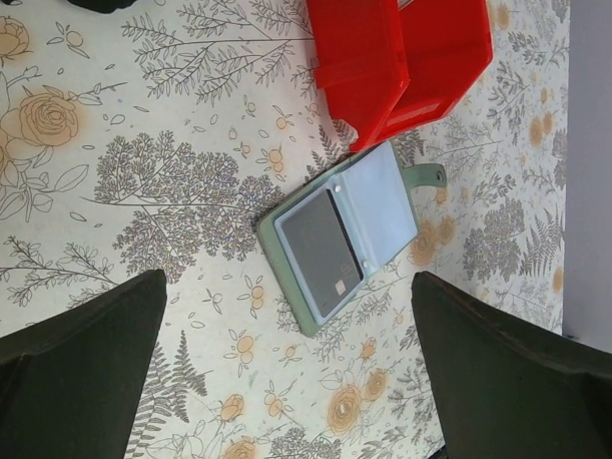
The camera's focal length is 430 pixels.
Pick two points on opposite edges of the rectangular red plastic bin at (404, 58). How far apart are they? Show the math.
Physical span ≈ 13.3 cm
Edges: (318, 66), (491, 43)
Span in pixels = sqrt((491 - 318)^2 + (66 - 43)^2) = 175 px
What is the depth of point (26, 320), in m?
0.214
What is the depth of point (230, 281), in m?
0.288
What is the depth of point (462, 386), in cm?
10.6
